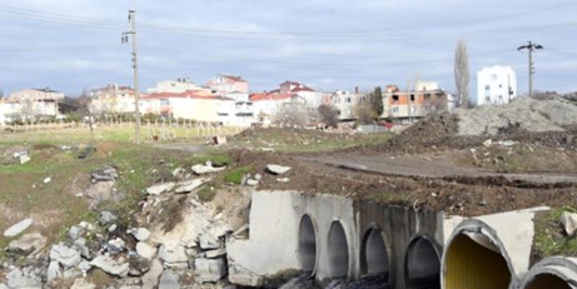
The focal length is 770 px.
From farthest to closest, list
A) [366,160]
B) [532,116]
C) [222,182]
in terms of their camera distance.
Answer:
[532,116], [366,160], [222,182]

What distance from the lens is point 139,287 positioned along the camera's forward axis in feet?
73.2

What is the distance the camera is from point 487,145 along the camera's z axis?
97.1 ft

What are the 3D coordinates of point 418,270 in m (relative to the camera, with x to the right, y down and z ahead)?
(2.56, 2.49, 15.05)

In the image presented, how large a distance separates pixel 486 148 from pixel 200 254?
1221 cm

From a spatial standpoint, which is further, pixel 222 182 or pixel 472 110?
pixel 472 110

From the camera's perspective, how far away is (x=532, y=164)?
27114 mm

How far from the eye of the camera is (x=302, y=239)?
2178cm

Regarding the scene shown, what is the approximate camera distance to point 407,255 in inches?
581

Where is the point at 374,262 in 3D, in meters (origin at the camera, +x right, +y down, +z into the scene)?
(1.95, 2.65, 17.23)

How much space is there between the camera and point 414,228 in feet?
47.3

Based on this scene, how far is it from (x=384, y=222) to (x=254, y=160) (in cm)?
1044

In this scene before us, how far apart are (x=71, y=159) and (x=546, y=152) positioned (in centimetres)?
1838

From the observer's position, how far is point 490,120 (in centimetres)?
3748

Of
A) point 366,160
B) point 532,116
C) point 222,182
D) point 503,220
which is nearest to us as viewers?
point 503,220

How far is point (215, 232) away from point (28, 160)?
11253mm

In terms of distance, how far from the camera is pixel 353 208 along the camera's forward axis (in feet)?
58.1

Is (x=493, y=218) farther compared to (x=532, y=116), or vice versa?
(x=532, y=116)

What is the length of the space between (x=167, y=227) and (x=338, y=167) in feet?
21.2

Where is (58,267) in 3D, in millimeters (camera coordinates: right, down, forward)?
(-6795, 3620, 22616)

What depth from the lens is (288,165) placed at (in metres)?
24.7

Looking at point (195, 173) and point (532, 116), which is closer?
point (195, 173)

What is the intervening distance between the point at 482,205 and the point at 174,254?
12197 millimetres
